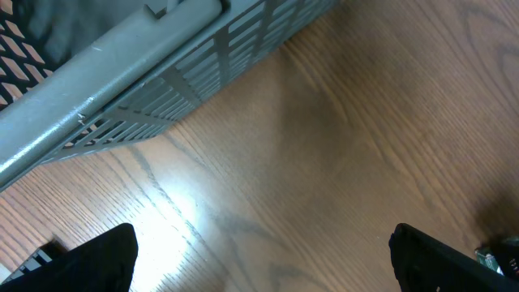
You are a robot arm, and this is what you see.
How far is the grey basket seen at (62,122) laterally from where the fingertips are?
left 80 millimeters
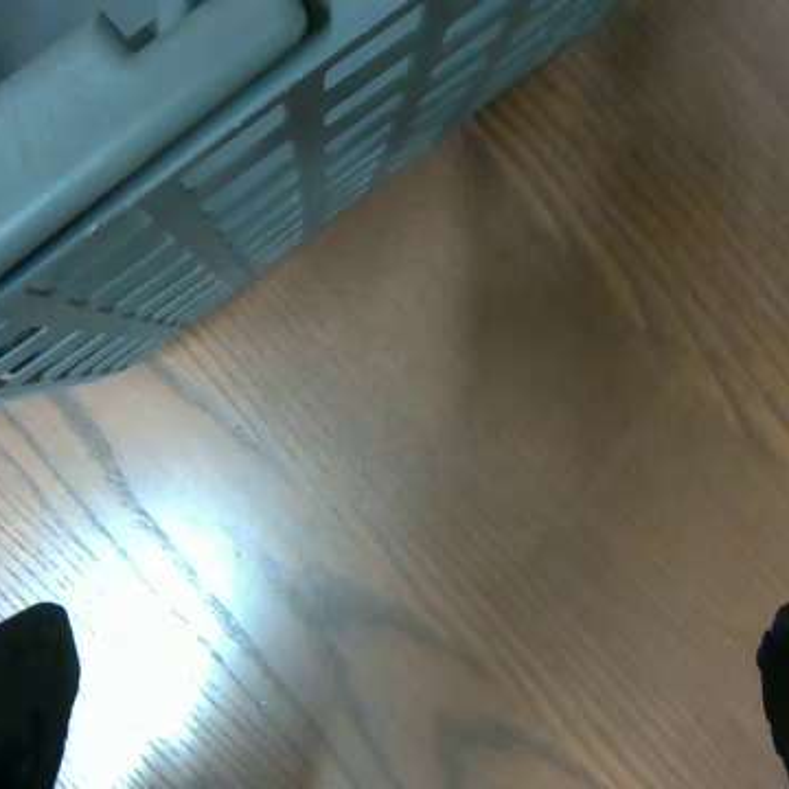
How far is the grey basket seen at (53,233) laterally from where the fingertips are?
left 58 millimeters
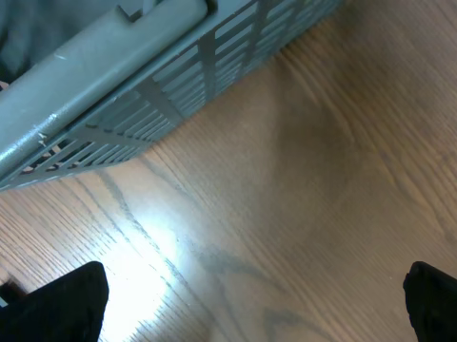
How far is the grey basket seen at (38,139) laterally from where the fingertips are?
left 54 millimeters
